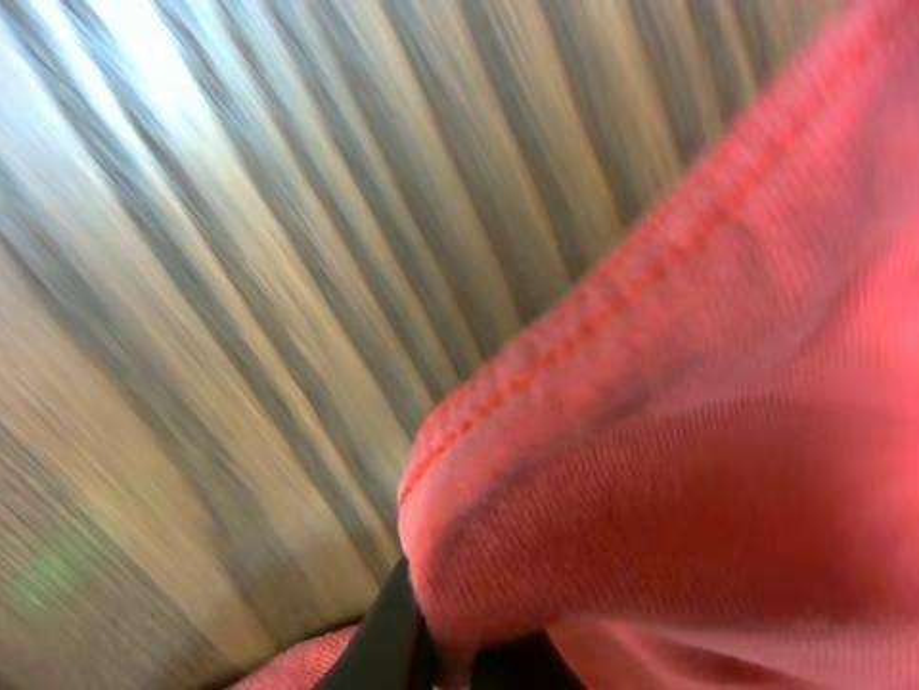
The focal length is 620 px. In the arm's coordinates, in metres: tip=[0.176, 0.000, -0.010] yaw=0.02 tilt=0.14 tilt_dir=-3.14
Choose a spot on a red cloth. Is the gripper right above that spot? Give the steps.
Red cloth: pixel (736, 482)
Spot straight below the gripper: (458, 534)
Error right in the image ≈ 0.043 m
Error up in the image ≈ 0.010 m
Image right, in the arm's axes = (cos(yaw), sin(yaw)) = (cos(0.02), sin(0.02)) = (1.000, 0.020)
Image up, in the arm's axes = (-sin(yaw), cos(yaw)) = (-0.020, 1.000)
Move = error right × image right + error up × image up = 0.043 × (1.000, 0.020) + 0.010 × (-0.020, 1.000) = (0.043, 0.011) m
Goal = tip + move = (0.176, 0.000) + (0.043, 0.011) = (0.219, 0.011) m
Length of the move = √(0.043² + 0.011²) = 0.044 m
Lined up (within 0.02 m)? 0.044 ≥ 0.02, so no
